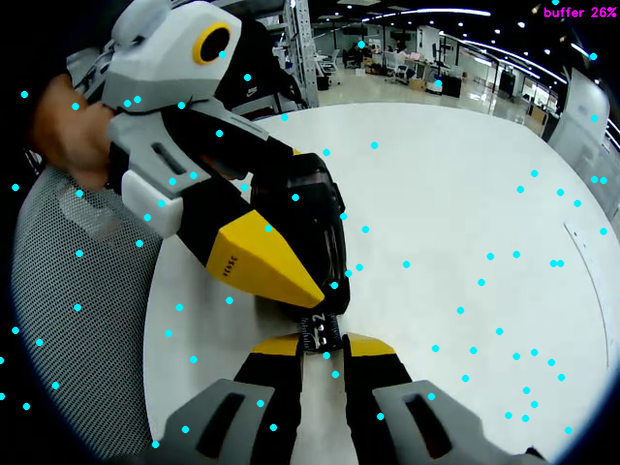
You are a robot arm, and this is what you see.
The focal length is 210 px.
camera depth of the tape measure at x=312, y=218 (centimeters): 9.0
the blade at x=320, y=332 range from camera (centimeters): 11.5
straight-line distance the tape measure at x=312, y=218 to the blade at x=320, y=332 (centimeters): 7.0
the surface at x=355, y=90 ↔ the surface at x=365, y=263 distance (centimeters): 374.5
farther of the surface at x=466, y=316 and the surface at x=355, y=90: surface at x=355, y=90
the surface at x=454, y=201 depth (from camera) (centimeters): 19.0
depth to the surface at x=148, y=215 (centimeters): 6.4
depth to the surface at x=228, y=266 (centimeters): 7.8
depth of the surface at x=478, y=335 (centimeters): 10.7
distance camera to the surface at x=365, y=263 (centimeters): 15.7
